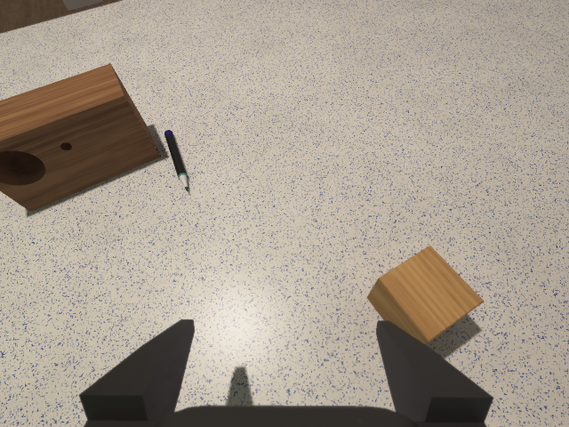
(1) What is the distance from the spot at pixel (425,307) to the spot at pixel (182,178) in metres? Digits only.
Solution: 0.229
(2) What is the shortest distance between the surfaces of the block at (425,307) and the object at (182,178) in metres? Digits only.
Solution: 0.184
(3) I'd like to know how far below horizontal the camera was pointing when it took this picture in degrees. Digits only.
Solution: 58
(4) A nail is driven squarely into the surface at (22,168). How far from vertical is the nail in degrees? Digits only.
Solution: 23
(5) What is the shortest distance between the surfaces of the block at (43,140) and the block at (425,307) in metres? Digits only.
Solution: 0.244
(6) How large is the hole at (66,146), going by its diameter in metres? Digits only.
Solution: 0.008
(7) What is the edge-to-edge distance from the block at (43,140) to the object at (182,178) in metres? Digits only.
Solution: 0.011
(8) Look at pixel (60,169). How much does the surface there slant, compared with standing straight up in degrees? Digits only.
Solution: 0
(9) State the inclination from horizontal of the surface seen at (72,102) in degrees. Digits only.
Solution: 0
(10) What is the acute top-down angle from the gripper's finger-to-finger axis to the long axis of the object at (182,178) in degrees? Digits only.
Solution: 66
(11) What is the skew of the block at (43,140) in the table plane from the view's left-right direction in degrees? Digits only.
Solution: 29
